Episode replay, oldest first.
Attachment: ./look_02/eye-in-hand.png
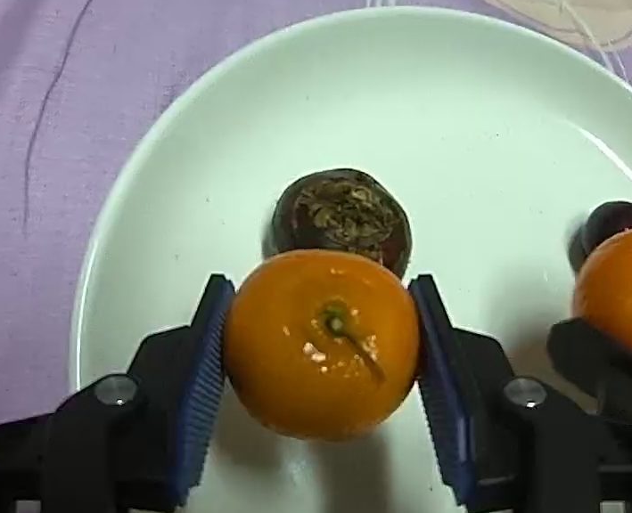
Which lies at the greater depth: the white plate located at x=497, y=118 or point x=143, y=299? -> the white plate located at x=497, y=118
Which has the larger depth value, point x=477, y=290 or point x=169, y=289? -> point x=477, y=290
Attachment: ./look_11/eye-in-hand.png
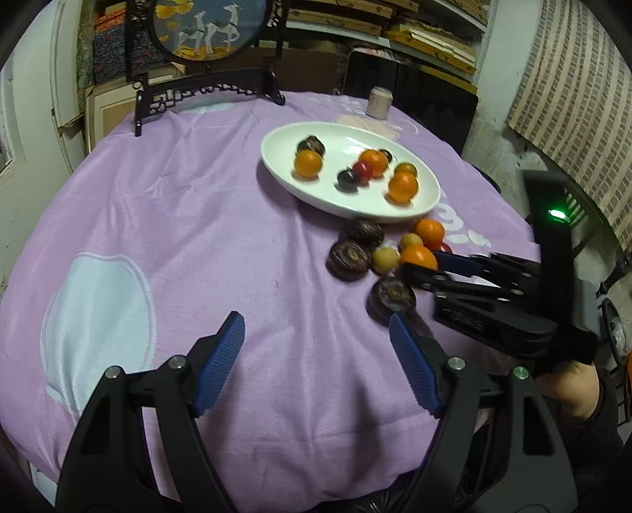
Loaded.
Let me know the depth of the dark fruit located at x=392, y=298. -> 184 millimetres
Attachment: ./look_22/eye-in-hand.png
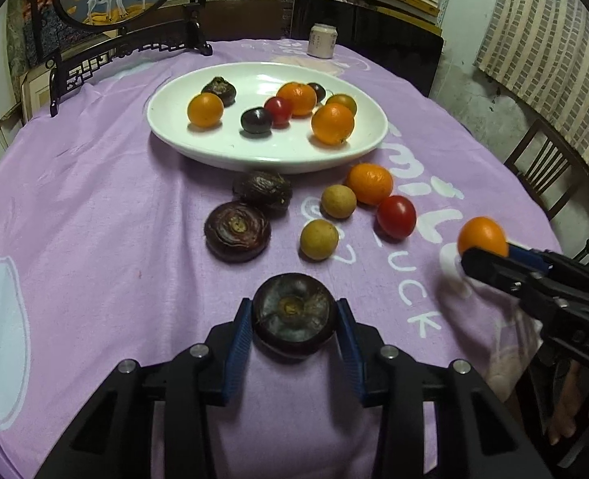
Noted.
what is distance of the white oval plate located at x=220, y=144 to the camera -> 209 millimetres
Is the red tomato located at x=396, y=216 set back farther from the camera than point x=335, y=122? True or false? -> false
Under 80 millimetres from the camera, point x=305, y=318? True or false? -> false
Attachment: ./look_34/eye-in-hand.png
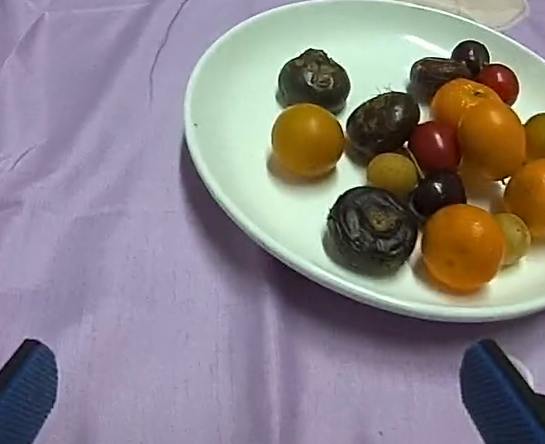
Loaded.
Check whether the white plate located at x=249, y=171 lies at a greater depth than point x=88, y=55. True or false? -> false
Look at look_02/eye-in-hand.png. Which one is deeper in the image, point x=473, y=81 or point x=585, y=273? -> point x=473, y=81
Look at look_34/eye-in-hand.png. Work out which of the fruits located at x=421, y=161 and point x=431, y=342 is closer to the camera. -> point x=431, y=342
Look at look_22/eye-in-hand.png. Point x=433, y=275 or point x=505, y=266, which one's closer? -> point x=505, y=266
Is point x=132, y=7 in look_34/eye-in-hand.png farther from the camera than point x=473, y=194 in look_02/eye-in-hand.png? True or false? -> true
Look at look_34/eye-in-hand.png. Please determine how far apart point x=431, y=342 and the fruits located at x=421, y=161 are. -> 93 millimetres
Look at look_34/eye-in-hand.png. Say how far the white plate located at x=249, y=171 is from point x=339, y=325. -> 91 millimetres
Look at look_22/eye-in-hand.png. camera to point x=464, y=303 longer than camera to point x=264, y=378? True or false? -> true
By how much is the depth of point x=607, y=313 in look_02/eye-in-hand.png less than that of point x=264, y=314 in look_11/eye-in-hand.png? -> 32 millimetres
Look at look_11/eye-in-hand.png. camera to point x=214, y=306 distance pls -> 171 millimetres
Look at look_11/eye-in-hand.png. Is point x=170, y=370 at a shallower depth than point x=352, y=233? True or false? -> true
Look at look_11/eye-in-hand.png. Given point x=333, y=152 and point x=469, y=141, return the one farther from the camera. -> point x=469, y=141
